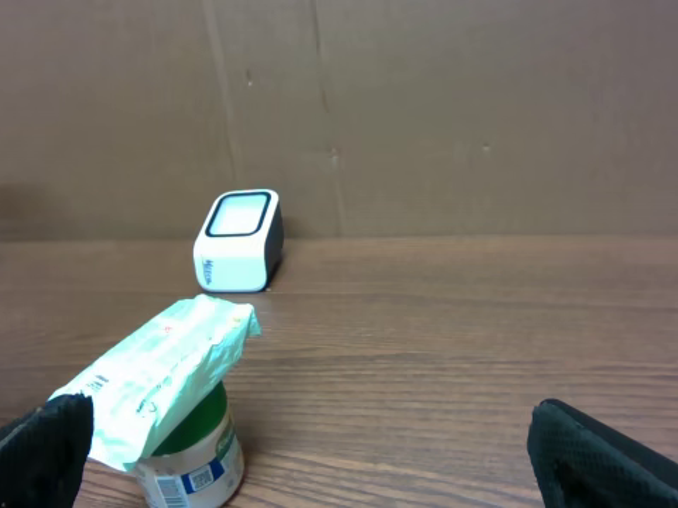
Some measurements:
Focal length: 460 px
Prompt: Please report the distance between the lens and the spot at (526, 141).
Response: About 54.8 cm.

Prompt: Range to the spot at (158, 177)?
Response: About 68.7 cm.

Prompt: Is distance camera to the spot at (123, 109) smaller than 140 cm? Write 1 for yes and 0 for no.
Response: 1

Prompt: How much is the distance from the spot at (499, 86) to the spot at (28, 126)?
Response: About 70.3 cm.

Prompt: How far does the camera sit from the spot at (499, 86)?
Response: About 52.9 cm.

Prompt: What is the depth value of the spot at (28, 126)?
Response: About 70.3 cm.

